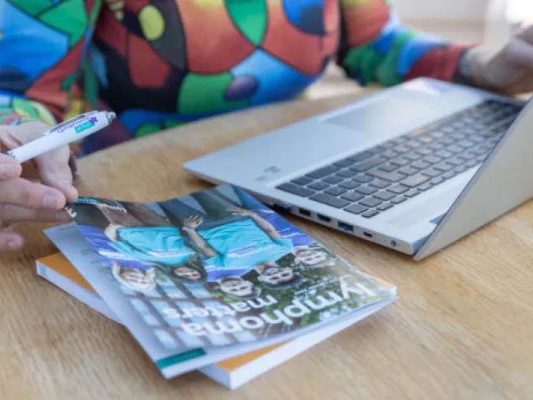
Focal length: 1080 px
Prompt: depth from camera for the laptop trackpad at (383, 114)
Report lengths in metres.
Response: ~1.032 m

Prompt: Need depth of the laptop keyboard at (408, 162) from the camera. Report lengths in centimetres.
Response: ~90.6 cm

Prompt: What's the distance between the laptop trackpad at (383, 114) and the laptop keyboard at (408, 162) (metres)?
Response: ~0.135 m

